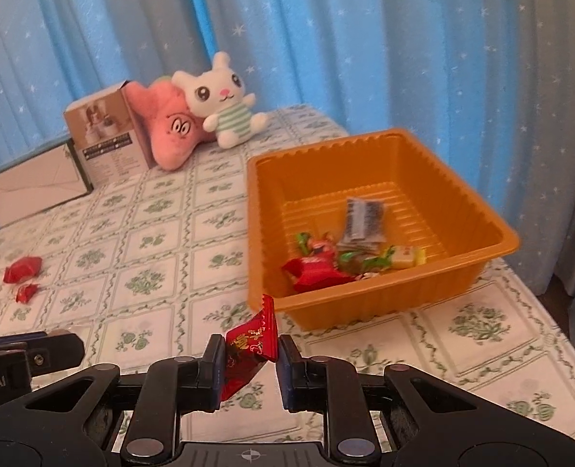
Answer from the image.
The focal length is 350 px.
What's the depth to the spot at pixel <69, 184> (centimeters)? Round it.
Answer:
Somewhere near 65 cm.
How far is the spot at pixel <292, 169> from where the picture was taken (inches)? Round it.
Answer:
About 18 in from the camera.
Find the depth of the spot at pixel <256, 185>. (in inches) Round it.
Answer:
Roughly 16 in.
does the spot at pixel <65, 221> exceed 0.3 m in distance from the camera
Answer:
yes
